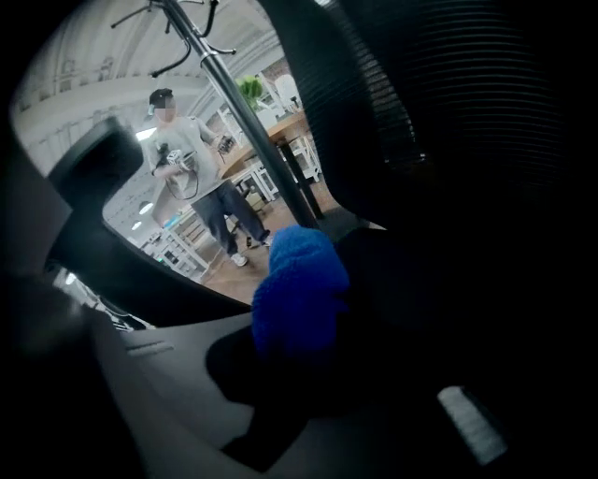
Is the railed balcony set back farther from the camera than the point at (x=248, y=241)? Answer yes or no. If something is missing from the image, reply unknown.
unknown
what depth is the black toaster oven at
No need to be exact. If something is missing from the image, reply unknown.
unknown
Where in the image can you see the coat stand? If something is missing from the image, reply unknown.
(x=249, y=123)
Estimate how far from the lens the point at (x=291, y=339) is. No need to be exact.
About 0.07m.
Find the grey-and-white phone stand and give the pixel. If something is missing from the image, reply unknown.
unknown
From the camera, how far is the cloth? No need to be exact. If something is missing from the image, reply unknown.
About 0.07m.
